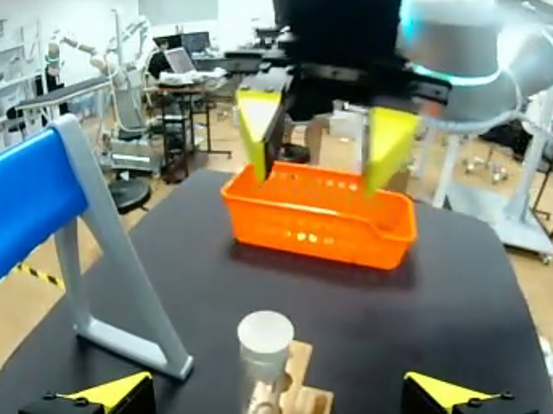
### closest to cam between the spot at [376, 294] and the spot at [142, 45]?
The spot at [376, 294]

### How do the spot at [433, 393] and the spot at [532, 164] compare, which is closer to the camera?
The spot at [433, 393]

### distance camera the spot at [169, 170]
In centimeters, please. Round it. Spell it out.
Two hundred fifty-four centimetres

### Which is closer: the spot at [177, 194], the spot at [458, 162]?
The spot at [177, 194]

